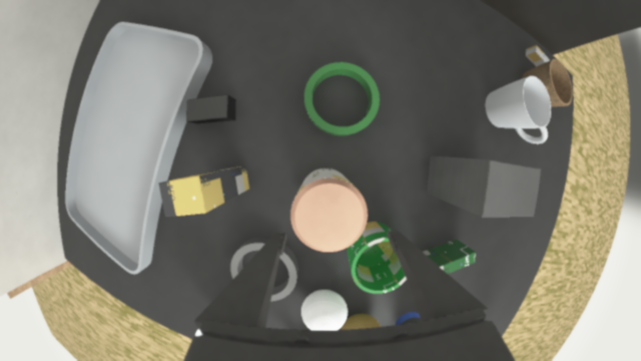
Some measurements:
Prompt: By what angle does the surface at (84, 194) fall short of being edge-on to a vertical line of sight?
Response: About 90°.

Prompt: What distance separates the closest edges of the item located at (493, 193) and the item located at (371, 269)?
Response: About 7.2 cm.

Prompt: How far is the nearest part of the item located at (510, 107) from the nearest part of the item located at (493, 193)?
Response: About 6.8 cm.

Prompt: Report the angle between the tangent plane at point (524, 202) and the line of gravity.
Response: About 90°.

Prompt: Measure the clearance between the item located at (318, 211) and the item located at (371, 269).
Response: About 3.2 cm.

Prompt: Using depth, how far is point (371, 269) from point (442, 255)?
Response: About 10.8 cm.

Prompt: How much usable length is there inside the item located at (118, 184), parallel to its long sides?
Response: About 39.9 cm.

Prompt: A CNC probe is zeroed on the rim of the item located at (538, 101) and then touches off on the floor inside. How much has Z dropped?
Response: About 8.9 cm.

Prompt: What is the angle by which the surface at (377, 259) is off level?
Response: About 1°.

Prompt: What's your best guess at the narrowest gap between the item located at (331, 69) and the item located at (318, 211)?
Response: About 4.5 cm.

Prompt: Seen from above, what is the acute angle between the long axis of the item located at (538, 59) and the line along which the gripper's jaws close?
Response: About 26°.

